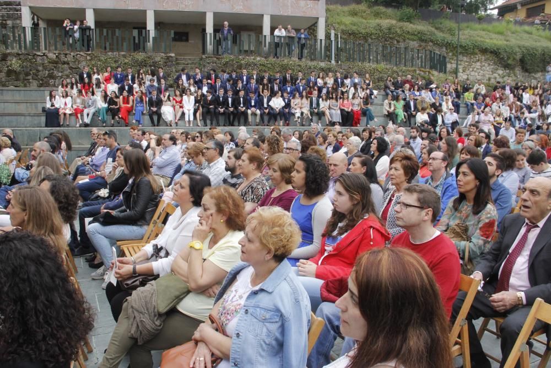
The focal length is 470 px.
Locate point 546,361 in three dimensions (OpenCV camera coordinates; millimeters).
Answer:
(1691, 1102, 2941)

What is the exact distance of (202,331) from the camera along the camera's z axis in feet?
8.35

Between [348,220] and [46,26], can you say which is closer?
[348,220]

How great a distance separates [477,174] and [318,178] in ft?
4.29

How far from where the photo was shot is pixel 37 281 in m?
2.08

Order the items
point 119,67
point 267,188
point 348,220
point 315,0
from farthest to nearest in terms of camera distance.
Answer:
point 315,0, point 119,67, point 267,188, point 348,220

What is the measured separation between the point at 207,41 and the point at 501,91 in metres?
14.3

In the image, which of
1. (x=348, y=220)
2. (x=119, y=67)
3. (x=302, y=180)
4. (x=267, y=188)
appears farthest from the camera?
(x=119, y=67)

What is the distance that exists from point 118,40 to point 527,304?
22.2m

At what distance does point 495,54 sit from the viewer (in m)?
32.8

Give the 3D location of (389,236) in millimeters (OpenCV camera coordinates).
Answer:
(829, 385, 3439)

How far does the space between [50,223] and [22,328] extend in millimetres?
1705

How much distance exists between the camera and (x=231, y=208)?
321 cm

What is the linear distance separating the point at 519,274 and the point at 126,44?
2201 centimetres

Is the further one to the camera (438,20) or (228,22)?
(438,20)

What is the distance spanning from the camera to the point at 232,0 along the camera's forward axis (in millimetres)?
23641

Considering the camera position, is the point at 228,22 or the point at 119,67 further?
the point at 228,22

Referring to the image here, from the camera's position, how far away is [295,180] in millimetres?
4293

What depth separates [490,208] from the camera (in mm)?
3738

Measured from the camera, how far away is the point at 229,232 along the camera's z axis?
10.6ft

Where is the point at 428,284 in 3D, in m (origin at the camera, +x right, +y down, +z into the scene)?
(0.50, 0.33, 1.55)

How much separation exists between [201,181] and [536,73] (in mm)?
36800

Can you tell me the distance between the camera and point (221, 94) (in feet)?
56.6
